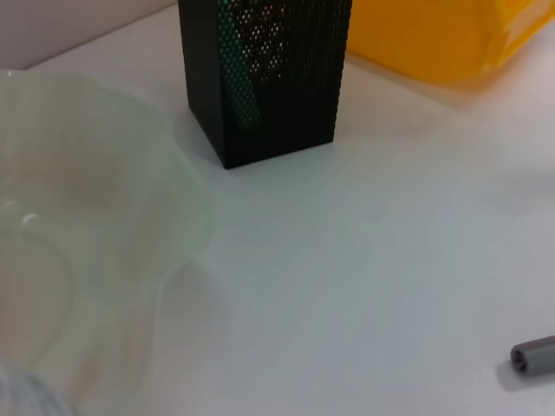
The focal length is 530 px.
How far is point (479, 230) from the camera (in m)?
0.269
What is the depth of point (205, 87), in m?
0.284
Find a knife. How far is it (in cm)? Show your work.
Position in the image: (533, 355)
Edge pixels: (531, 341), (536, 375)
Span in the image = √((536 − 531)² + (375 − 341)²) = 34 px
Actual span ≈ 1.3 cm
Distance = focal length × actual span / span in the image = 530 × 1.3 / 34 = 20.3 cm
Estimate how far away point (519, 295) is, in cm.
24.2
